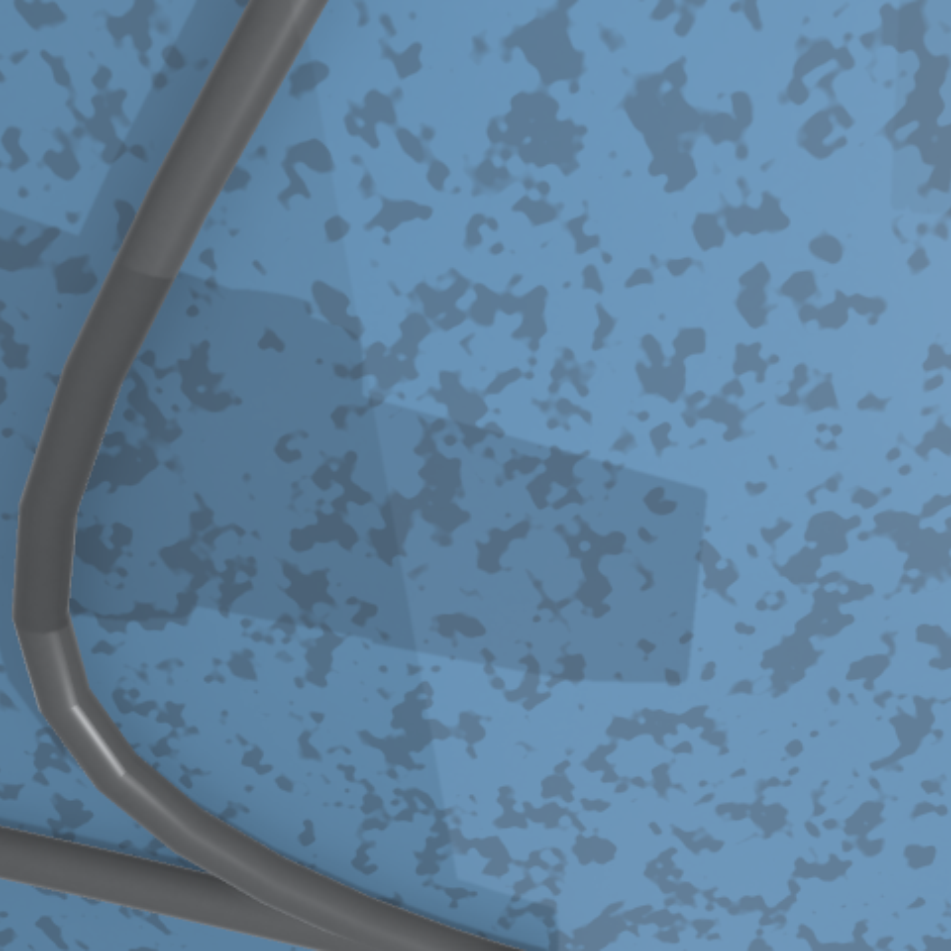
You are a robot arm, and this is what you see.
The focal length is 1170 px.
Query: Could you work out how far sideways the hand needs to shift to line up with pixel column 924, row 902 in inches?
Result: right: 2.0
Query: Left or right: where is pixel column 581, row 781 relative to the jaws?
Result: right
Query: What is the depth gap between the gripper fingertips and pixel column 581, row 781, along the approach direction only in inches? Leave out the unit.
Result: 1.4
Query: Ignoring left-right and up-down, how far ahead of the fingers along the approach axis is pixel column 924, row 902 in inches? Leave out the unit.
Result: 1.4
